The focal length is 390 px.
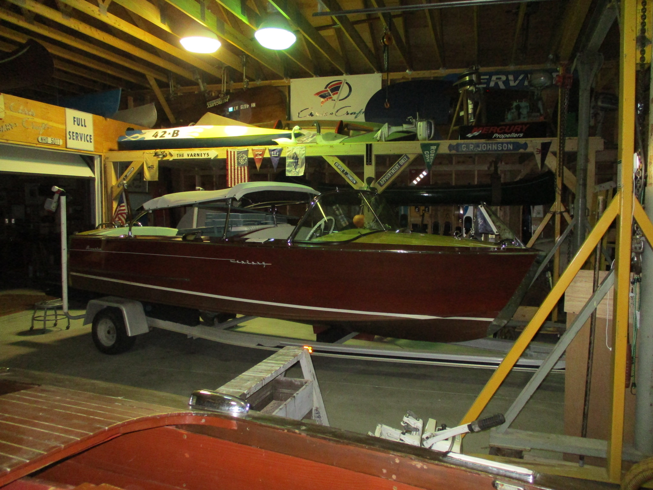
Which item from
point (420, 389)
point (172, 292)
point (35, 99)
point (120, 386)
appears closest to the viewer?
point (120, 386)

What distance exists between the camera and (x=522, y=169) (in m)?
6.84

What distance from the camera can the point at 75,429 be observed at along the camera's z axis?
4.51 feet

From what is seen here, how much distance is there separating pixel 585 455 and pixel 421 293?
4.68 ft

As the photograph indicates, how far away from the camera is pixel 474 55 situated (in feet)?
23.7

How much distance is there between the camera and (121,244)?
450cm

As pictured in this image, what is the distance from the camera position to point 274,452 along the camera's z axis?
1300mm

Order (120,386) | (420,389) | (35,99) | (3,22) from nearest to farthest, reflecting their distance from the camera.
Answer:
(120,386), (420,389), (3,22), (35,99)

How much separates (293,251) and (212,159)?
4354 mm

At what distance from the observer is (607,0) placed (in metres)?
3.01

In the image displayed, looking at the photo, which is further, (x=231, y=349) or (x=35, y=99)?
(x=35, y=99)

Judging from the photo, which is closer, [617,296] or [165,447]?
[165,447]

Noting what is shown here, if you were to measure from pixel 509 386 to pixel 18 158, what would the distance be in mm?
7546

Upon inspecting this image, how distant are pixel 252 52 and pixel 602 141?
5.24 meters

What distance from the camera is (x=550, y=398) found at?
3301 millimetres

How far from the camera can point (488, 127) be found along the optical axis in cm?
520

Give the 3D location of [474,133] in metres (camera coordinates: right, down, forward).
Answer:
(1.97, -1.48, 5.24)

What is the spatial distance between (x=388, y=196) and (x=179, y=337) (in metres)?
3.73

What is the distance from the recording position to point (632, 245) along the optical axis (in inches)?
84.0

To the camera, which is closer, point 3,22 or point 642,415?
point 642,415

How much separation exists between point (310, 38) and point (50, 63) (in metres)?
4.03

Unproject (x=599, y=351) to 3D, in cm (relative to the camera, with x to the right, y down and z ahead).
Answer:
(160, 62, 230)

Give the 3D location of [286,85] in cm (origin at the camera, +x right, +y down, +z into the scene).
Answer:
(-82, -326, 807)
